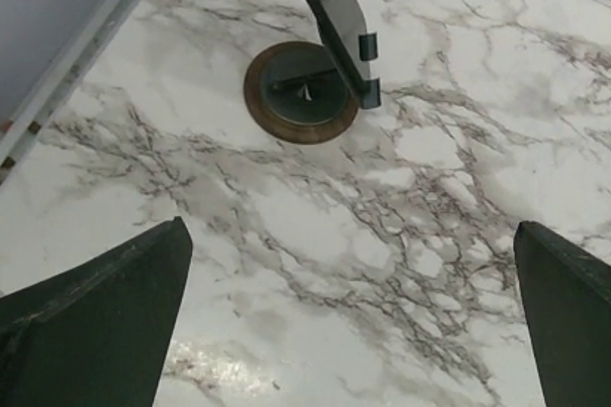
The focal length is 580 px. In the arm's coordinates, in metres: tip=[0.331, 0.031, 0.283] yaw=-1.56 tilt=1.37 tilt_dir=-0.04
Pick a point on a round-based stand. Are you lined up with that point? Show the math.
Round-based stand: pixel (298, 96)
Going straight down, the gripper lands at: (257, 375)
Error right in the picture ~ 0.010 m
Error up in the picture ~ 0.206 m
Picture right, in the arm's axes = (cos(yaw), sin(yaw)) = (cos(-1.56), sin(-1.56)) = (0.011, -1.000)
Picture up, in the arm's axes = (-sin(yaw), cos(yaw)) = (1.000, 0.011)
Move = error right * picture right + error up * picture up = 0.010 * (0.011, -1.000) + 0.206 * (1.000, 0.011) = (0.206, -0.008) m
Goal = tip + move = (0.331, 0.031) + (0.206, -0.008) = (0.537, 0.023) m
Length of the move = sqrt(0.206**2 + (-0.008)**2) = 0.206 m
Lined up (within 0.02 m)? 0.206 >= 0.02, so no
